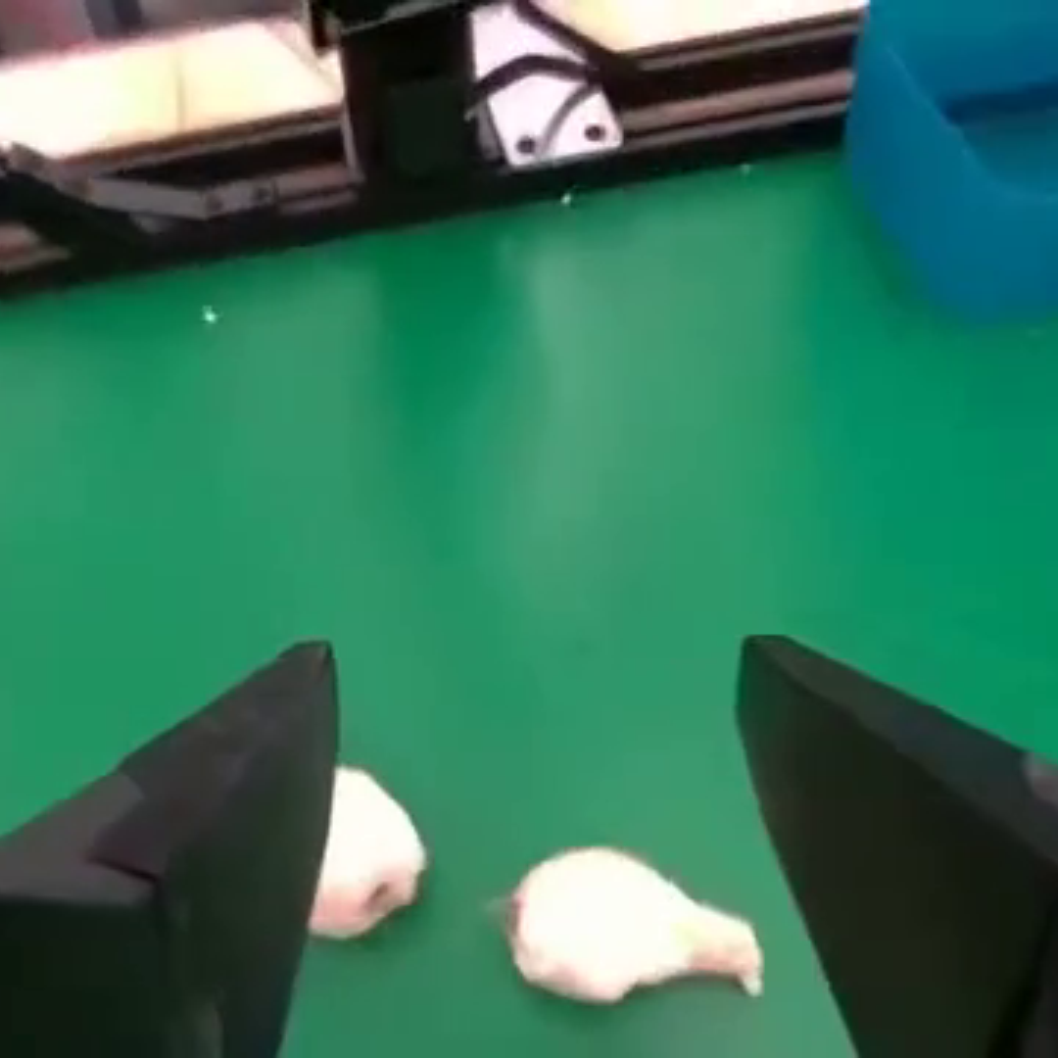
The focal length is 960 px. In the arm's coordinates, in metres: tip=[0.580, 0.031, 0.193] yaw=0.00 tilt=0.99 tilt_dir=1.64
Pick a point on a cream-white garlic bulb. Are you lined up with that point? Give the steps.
Cream-white garlic bulb: pixel (606, 930)
Where the gripper would land if lowered vertically: (544, 989)
Offset right in the picture ≈ 0.017 m
Offset up in the picture ≈ 0.012 m
Picture right, in the arm's axes = (cos(yaw), sin(yaw)) = (cos(0.00), sin(0.00)) = (1.000, 0.000)
Picture up, in the arm's axes = (-sin(yaw), cos(yaw)) = (0.000, 1.000)
Move = offset right × picture right + offset up × picture up = 0.017 × (1.000, 0.000) + 0.012 × (0.000, 1.000) = (0.017, 0.012) m
Target = tip + move = (0.580, 0.031) + (0.017, 0.012) = (0.597, 0.043) m
Length of the move = √(0.017² + 0.012²) = 0.021 m
Lined up (within 0.02 m)? 0.021 ≥ 0.02, so no
